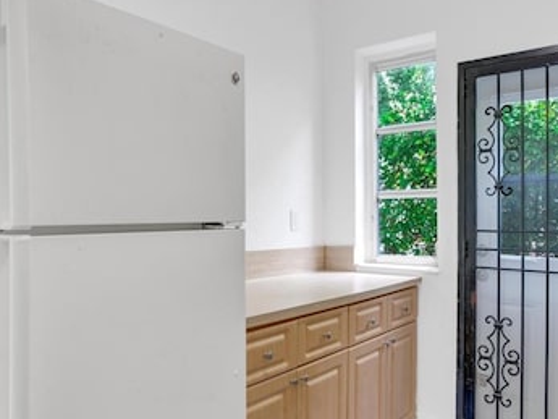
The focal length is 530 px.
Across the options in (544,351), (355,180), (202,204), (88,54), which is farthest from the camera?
(355,180)

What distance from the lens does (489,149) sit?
112 inches

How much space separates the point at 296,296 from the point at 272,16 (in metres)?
1.67

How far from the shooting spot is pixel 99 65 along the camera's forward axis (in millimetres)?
1034

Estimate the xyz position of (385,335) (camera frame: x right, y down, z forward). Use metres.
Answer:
(0.52, 0.63, 2.70)

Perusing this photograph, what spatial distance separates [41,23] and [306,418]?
67.5 inches

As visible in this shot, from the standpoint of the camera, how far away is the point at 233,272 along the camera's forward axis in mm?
1396

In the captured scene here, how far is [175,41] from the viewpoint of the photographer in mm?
1212

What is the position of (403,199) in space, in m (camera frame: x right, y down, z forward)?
(0.73, -0.06, 3.28)

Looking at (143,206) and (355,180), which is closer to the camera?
(143,206)

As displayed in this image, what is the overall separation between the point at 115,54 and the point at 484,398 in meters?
2.64

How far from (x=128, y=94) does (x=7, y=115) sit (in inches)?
10.7

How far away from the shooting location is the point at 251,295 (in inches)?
90.7

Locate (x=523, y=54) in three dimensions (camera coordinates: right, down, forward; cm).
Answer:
(118, -76, 277)

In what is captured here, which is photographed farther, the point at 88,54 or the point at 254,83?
the point at 254,83

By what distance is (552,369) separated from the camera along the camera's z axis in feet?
8.91

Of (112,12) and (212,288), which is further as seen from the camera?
(212,288)

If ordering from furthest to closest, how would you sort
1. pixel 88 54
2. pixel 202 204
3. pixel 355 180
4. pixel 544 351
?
pixel 355 180, pixel 544 351, pixel 202 204, pixel 88 54

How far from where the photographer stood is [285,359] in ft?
6.45

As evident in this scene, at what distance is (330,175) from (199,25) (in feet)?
4.23

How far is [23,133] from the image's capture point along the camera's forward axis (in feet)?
2.96

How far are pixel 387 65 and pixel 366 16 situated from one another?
317 millimetres

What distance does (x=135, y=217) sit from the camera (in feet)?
3.64
